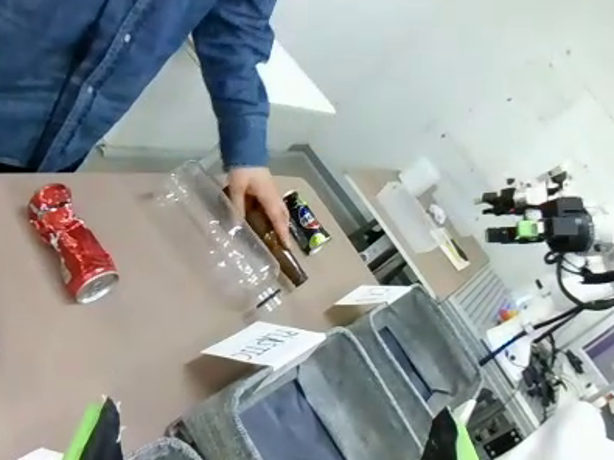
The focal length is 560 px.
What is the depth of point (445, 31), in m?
3.245
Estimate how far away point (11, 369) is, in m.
0.490
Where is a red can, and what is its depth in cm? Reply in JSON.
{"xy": [72, 243], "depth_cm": 58.1}
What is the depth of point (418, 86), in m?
3.433
